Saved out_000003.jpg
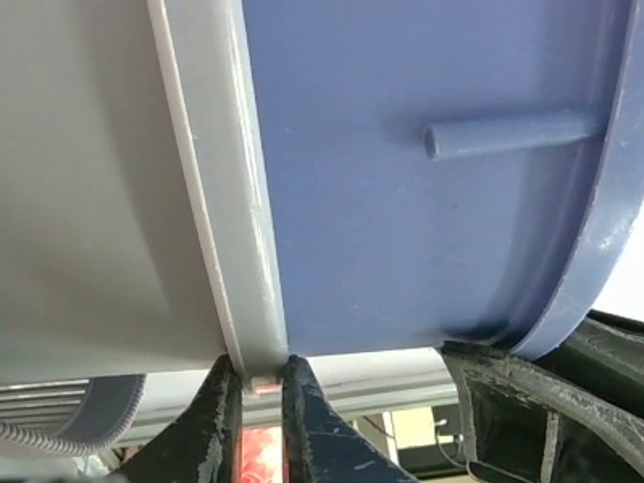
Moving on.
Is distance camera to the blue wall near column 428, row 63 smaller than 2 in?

No.

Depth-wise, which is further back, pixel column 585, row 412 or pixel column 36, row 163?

Pixel column 585, row 412.

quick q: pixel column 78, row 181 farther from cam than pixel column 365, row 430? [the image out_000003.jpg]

No.

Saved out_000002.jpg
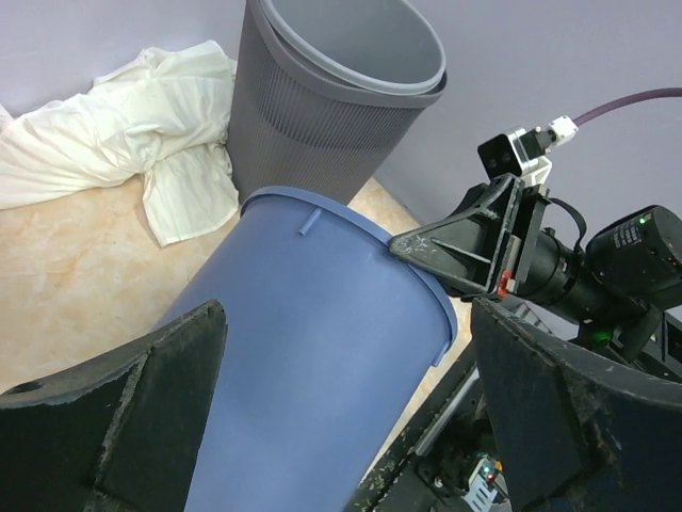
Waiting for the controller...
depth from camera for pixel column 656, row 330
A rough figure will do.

Approximately 14 in.

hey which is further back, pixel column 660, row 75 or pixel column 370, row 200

Pixel column 370, row 200.

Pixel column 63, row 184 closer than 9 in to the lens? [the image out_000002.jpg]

No.

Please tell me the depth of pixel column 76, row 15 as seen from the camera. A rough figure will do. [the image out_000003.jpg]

Approximately 3 in.

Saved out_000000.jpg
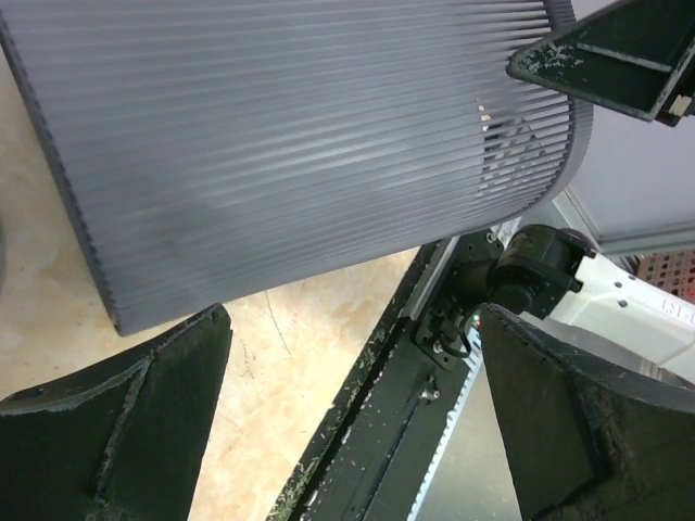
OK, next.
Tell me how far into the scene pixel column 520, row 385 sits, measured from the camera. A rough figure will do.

Approximately 4 in.

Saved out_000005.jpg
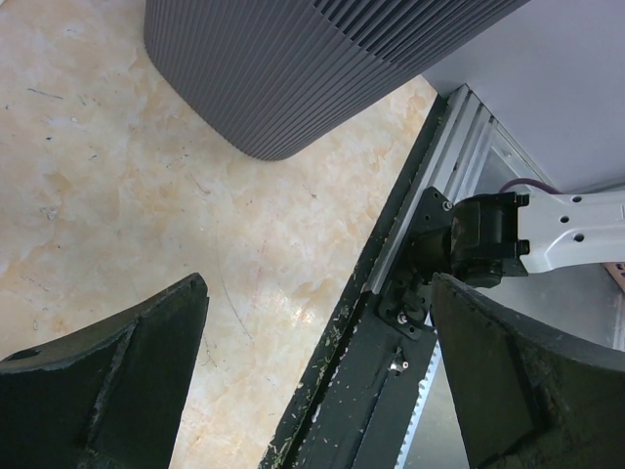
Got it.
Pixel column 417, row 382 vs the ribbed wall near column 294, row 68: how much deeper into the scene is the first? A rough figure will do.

Approximately 7 in.

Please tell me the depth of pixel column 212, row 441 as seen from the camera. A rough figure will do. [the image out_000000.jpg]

Approximately 14 in.

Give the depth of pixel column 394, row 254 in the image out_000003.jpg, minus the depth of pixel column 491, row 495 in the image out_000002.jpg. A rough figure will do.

-18 in.

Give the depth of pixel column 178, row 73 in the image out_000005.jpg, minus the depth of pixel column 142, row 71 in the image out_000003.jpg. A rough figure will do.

10 in.

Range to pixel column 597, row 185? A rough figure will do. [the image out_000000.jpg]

Approximately 27 in.

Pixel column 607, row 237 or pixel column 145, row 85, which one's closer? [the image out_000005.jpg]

Pixel column 607, row 237.

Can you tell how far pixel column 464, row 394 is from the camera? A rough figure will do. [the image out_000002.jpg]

Approximately 26 in.

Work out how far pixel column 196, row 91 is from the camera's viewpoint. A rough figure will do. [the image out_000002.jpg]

Approximately 27 in.

